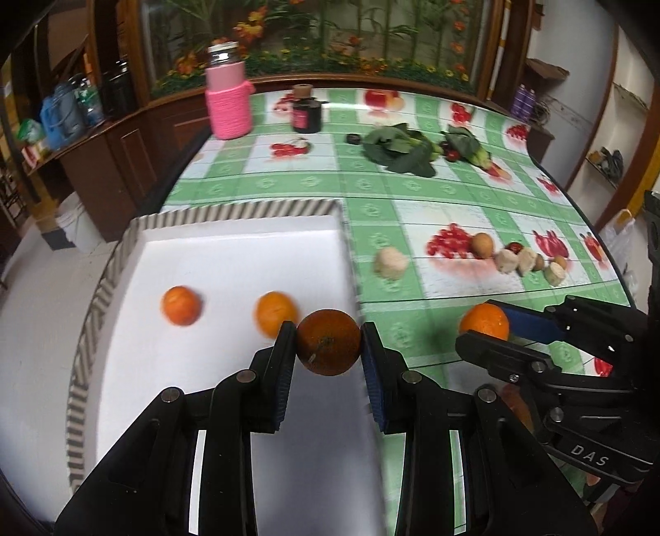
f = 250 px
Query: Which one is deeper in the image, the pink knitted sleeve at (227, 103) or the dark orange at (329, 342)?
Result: pink knitted sleeve
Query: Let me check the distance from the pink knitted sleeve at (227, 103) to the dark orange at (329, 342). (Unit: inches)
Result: 16.9
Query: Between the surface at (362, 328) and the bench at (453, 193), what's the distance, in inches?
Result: 11.6
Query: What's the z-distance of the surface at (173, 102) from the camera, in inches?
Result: 33.6
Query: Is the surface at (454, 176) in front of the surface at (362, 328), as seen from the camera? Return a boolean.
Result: False
